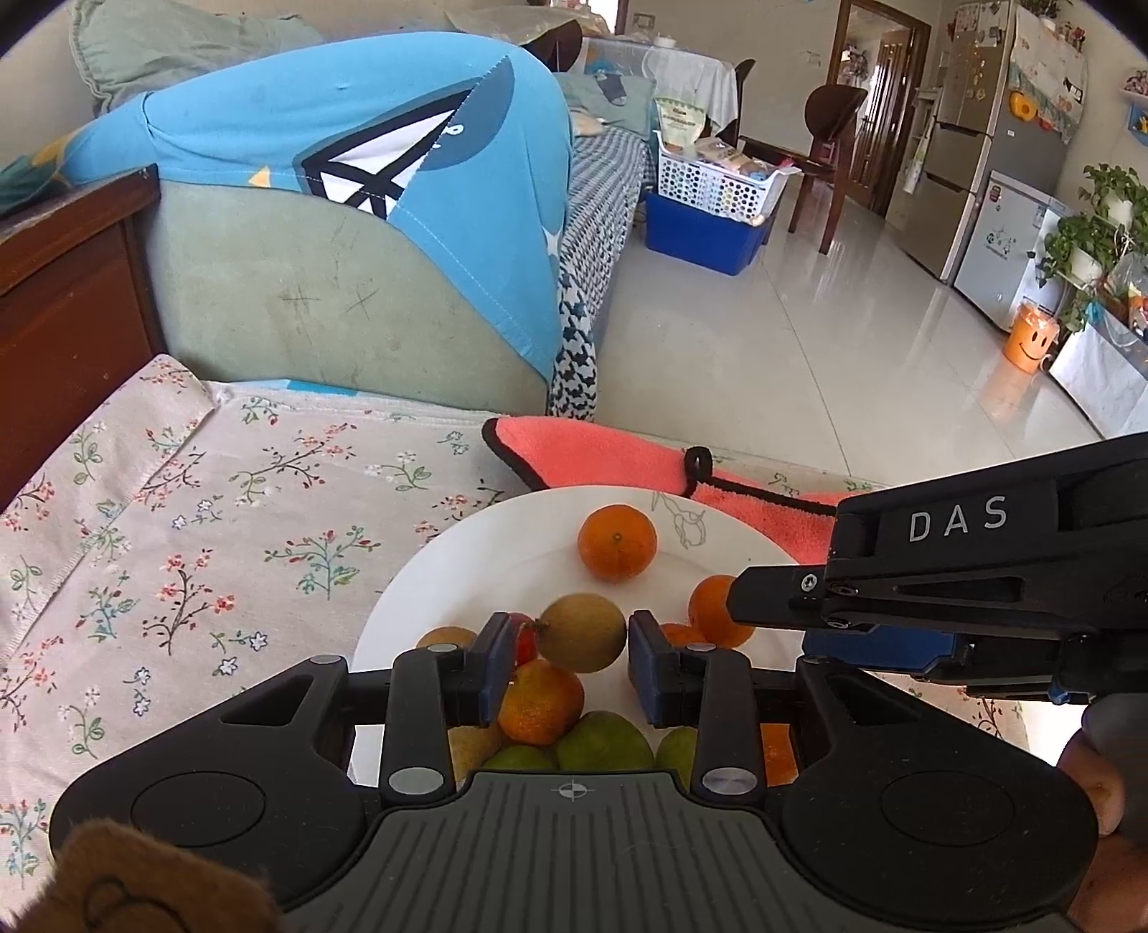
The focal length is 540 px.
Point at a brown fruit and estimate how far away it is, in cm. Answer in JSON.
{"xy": [580, 629], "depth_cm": 14.9}
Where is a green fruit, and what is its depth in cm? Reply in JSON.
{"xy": [603, 740], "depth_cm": 15.8}
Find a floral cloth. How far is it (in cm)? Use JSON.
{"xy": [209, 536], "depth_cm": 23.6}
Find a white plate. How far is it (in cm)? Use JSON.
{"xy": [511, 558], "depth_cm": 23.3}
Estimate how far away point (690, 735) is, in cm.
16.5
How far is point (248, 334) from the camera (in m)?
0.324
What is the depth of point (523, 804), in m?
0.057
